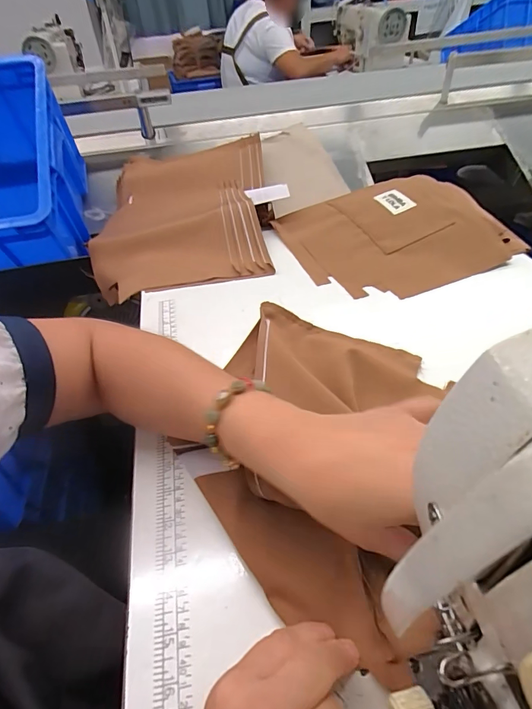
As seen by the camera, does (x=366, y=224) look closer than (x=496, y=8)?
Yes

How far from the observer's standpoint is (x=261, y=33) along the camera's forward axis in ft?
5.346

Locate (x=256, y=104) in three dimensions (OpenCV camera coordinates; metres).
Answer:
(-0.030, -0.742, 1.167)

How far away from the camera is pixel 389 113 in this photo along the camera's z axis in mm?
925

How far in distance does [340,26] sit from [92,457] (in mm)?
2048

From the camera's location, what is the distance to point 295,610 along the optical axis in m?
0.244

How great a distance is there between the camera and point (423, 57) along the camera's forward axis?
161.1 centimetres

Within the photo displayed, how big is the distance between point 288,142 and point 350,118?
0.188 m

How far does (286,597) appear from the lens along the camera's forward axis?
0.248 m

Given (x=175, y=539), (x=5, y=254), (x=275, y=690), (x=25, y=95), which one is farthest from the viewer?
(x=25, y=95)

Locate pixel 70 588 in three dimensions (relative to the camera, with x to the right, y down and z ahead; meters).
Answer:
(-0.181, 0.218, 0.345)

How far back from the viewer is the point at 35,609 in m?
0.340

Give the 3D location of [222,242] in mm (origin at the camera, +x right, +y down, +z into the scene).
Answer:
(-66, -170, 589)

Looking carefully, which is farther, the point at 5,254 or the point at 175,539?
the point at 5,254

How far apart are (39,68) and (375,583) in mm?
856

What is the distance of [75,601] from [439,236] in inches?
24.09

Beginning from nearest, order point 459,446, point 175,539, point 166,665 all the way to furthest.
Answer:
point 459,446, point 166,665, point 175,539

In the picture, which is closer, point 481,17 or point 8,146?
point 8,146

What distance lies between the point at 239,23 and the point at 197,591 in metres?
2.093

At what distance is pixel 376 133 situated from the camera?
0.892 m

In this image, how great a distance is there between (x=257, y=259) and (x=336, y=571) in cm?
42.3

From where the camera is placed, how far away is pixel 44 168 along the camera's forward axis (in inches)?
22.70

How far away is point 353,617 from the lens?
240 millimetres
